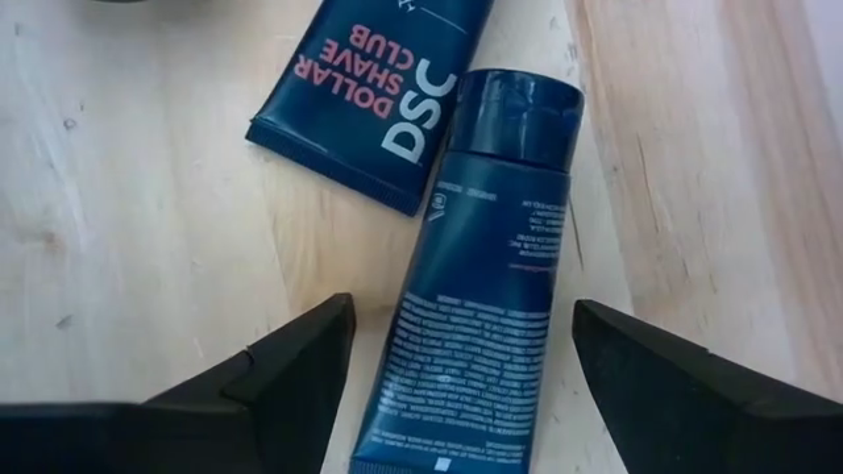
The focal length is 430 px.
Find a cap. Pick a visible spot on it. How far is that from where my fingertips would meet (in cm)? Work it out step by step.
Where the fingertips would meet: pixel (464, 315), depth ≈ 11.0 cm
Cap: pixel (519, 107), depth ≈ 8.5 cm
Forward = object depth - fingertip depth = 8.5 - 11.0 = -2.5 cm
Right of the fingertips ≈ 0.9 cm
Down from the fingertips ≈ -4.6 cm
Total distance = sqrt(forward^2 + right^2 + down^2) = sqrt((-2.5)^2 + 0.9^2 + (-4.6)^2) = 5.3 cm
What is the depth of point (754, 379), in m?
0.065
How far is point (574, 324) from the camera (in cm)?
10.6
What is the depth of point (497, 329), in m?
0.088
